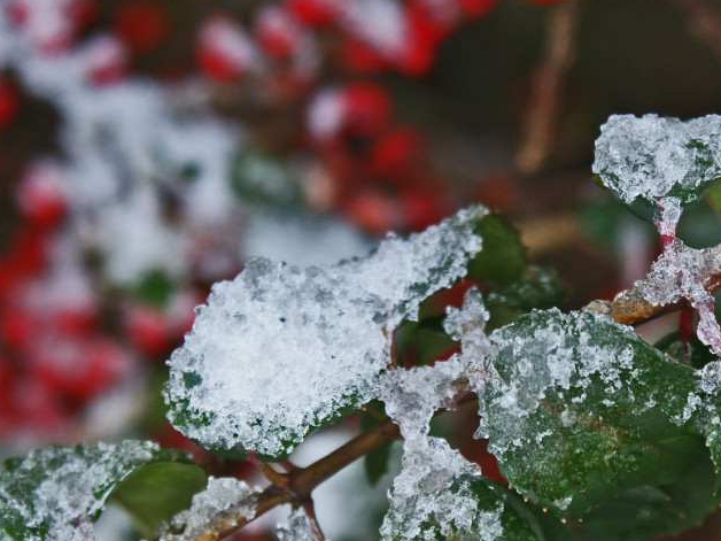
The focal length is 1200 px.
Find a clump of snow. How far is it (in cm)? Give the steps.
Location: (304, 338)
Edges: (172, 419), (486, 213)
Size in the image = √((486 - 172)² + (419 - 213)²) = 376 px
Real size ≈ 3.3 cm
Depth = focal length × real size / size in the image = 1200 × 3.3 / 376 = 10.5 cm
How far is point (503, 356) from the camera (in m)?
0.101
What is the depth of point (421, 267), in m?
0.111
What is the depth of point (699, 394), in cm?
10.2
